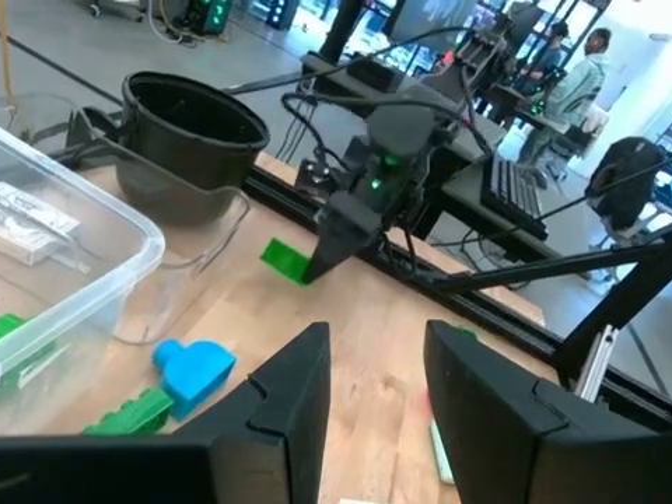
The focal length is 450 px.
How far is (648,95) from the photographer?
4.177 metres

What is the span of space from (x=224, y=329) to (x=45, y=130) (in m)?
0.315

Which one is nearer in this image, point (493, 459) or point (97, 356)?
point (493, 459)

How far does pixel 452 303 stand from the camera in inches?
27.11

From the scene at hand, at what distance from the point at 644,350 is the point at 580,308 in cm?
46.8

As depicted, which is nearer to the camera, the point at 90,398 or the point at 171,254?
the point at 90,398

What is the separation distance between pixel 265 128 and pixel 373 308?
0.905 feet

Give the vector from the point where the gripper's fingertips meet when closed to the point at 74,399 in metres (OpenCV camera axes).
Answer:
(-0.206, 0.091, 0.227)

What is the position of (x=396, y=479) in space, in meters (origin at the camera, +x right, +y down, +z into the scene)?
(0.055, 0.205, 0.405)

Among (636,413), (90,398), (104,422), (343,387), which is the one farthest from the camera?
(636,413)

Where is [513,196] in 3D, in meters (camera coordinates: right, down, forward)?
(0.378, -0.118, 0.972)

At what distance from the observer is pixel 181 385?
35.1 cm

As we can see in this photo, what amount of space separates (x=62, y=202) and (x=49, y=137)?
0.285 m

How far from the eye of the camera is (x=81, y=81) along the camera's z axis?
2.603 metres

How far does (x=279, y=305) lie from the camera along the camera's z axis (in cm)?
52.7

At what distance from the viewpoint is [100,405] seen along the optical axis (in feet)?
1.117

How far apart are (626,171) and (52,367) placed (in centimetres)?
375.3

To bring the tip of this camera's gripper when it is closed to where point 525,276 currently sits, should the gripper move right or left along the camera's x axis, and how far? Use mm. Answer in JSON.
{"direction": "right", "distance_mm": 257}

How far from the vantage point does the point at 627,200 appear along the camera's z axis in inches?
127.47

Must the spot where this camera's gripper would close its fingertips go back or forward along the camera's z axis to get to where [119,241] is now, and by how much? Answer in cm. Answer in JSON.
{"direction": "forward", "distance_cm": 19.8}

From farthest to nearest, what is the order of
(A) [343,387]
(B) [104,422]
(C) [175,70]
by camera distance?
(C) [175,70], (A) [343,387], (B) [104,422]

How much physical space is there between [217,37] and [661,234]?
16.094 ft

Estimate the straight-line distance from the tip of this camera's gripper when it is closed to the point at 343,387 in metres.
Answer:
0.378

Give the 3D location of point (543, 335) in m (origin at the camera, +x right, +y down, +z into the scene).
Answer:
(0.331, 0.133, 0.721)

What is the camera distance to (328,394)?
9.7cm

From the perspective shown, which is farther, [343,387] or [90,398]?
[343,387]

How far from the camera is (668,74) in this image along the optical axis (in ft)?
13.392
